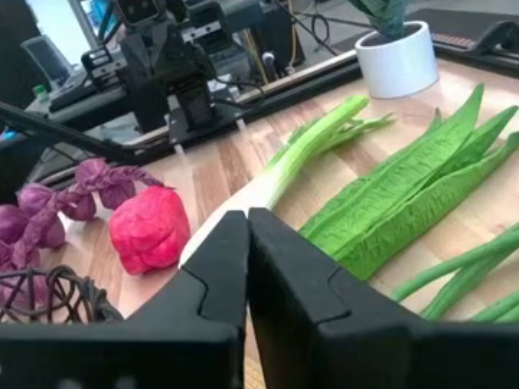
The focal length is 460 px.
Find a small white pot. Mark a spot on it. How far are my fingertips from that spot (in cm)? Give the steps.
Where the fingertips would meet: pixel (246, 226), depth ≈ 10.9 cm
Small white pot: pixel (395, 62), depth ≈ 61.6 cm
Ahead = object depth − fingertip depth = 61.6 − 10.9 = 50.7 cm
Right of the fingertips ≈ 24.9 cm
Down from the fingertips ≈ -13.2 cm
Straight-line distance = √(ahead² + right² + down²) = √(50.7² + 24.9² + (-13.2)²) = 58.0 cm
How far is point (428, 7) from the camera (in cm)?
461.6
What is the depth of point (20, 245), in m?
0.506
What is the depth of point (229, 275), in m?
0.070
